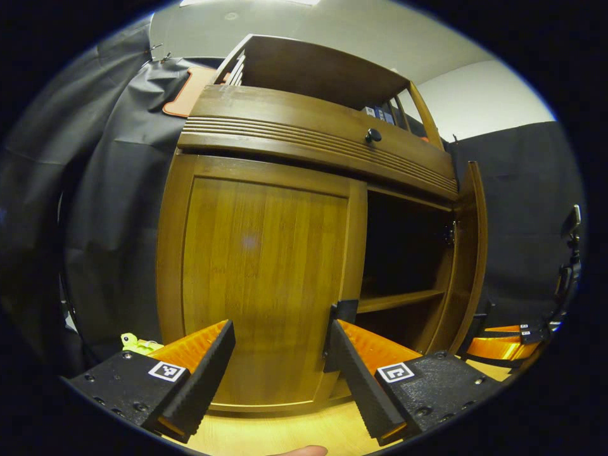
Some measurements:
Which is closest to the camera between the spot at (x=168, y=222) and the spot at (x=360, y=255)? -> Pretty sure it's the spot at (x=168, y=222).
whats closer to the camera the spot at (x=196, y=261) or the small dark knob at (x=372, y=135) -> The spot at (x=196, y=261) is nearer the lens.
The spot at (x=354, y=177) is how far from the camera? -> 28.8 cm or so.
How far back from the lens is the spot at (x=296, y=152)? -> I'd say 24.6 cm.
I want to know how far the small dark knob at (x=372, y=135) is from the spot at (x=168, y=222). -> Looks like 31.5 cm.
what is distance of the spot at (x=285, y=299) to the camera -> Depth: 23.6 cm.
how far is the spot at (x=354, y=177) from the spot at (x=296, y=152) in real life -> Straight line: 9.8 cm.
